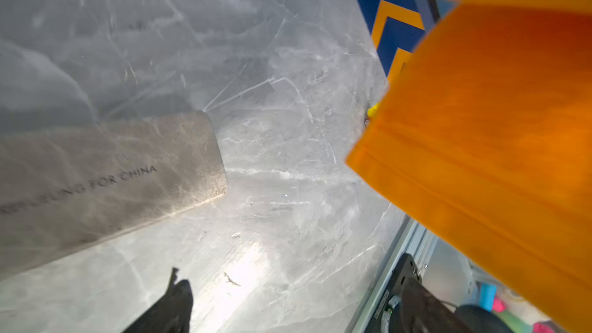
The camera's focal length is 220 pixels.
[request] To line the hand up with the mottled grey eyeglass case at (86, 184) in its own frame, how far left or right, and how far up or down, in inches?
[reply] 4.8 in to the left / 0.9 in up.
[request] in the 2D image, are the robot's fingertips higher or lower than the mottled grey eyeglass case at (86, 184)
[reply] Lower.
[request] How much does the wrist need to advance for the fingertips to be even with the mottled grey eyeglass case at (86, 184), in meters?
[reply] 0.044 m.
